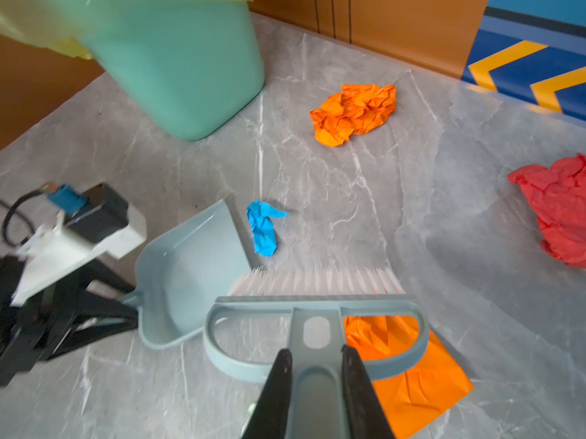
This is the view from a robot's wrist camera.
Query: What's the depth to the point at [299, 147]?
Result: It's roughly 37.1 centimetres from the lens.
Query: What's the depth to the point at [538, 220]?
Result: It's roughly 23.5 centimetres from the lens.
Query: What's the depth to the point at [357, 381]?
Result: It's roughly 7.0 centimetres from the lens.
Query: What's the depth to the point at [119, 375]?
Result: It's roughly 29.6 centimetres from the lens.
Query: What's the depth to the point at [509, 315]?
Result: It's roughly 23.3 centimetres from the lens.
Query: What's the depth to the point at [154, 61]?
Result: It's roughly 30.3 centimetres from the lens.
